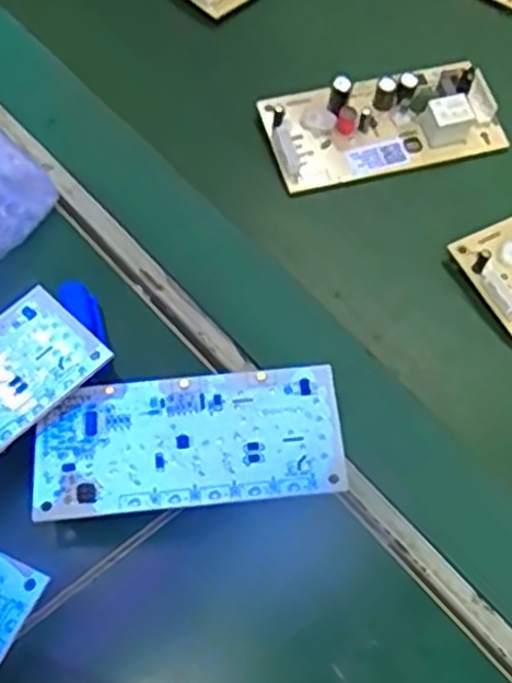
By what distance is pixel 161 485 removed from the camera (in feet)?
0.947

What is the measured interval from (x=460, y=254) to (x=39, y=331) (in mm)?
188

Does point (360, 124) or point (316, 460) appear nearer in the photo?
point (316, 460)

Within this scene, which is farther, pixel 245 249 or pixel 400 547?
pixel 245 249

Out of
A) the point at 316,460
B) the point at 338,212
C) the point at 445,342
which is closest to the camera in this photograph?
the point at 316,460

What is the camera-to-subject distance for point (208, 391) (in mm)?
311

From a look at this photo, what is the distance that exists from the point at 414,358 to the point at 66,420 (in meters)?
0.149

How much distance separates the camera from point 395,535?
29.8 cm

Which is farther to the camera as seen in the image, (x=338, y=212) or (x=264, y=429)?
(x=338, y=212)

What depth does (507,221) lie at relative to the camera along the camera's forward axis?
379 mm

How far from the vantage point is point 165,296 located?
0.352 metres

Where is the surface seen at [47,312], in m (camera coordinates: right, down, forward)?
(-0.083, -0.011, 0.324)

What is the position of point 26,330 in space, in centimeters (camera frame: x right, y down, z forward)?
(-9.0, -0.4, 32.2)

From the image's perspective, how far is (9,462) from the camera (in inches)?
12.09

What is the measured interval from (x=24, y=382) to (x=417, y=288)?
175mm

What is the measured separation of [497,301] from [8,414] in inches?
8.32

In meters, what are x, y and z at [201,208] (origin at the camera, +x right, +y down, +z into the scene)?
(-0.025, -0.060, 0.383)

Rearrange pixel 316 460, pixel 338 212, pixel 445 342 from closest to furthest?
1. pixel 316 460
2. pixel 445 342
3. pixel 338 212

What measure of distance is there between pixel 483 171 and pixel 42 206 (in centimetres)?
21.0

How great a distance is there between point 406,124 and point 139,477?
0.754 ft

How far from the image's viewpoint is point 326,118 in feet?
1.342

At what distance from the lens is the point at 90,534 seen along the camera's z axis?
30.4 centimetres

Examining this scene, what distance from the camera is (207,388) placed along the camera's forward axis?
312mm
